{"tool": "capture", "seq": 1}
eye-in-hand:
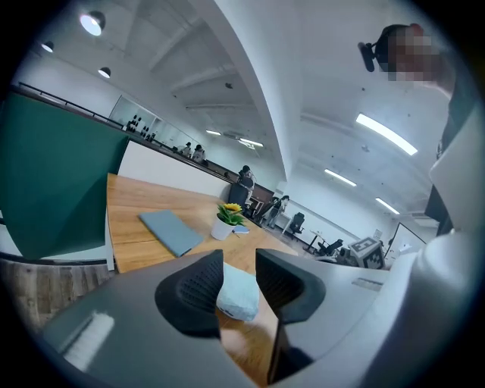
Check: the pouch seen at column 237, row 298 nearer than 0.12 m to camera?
No

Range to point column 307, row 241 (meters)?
Roughly 4.09 m from the viewpoint.

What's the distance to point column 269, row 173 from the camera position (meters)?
The camera is 5.04 m from point column 269, row 173.

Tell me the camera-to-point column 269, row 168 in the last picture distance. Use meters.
It's 5.05 m away.

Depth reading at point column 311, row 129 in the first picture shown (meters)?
About 2.69 m from the camera.

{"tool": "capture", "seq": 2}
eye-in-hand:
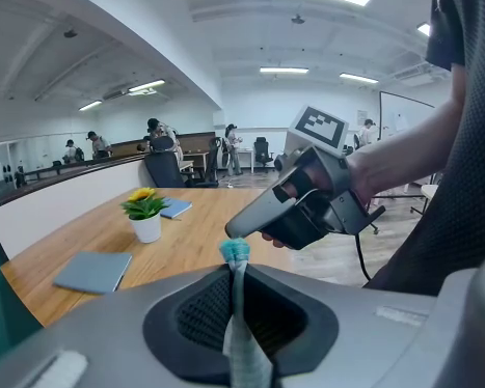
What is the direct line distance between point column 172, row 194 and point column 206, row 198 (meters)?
It comes to 0.25 m.

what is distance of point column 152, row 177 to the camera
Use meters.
It's about 1.15 m away.

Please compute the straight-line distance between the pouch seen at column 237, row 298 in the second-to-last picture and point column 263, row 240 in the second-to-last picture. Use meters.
Best guess: 0.58 m.

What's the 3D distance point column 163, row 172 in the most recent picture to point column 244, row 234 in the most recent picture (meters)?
They're about 1.33 m apart.

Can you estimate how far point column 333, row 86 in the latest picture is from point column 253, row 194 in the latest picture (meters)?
I get 5.35 m.

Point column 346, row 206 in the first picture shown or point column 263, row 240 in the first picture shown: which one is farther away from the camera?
Point column 346, row 206 in the first picture shown is more distant.

